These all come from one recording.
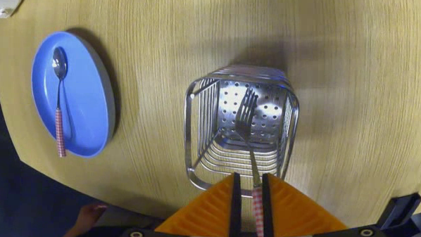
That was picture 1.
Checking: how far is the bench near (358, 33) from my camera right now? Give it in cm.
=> 18.5cm
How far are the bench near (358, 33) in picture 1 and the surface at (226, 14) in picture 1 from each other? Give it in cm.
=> 14.3cm
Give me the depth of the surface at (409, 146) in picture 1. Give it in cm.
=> 21.0cm
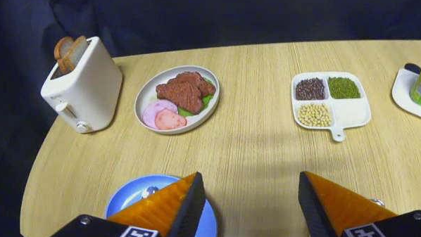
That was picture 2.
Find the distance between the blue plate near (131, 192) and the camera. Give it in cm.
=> 37.9cm
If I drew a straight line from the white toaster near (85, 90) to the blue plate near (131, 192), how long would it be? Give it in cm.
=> 25.1cm
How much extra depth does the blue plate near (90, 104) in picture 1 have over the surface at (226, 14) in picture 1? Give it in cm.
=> 9.4cm
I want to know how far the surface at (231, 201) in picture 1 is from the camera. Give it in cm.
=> 11.8cm
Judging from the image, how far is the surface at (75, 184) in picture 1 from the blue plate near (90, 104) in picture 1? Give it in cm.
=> 27.0cm
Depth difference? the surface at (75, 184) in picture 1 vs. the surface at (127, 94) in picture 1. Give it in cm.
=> 14.8cm
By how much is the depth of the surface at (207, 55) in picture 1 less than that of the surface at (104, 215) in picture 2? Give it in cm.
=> 13.3cm
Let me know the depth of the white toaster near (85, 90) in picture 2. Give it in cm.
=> 43.7cm
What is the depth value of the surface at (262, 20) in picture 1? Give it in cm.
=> 21.1cm
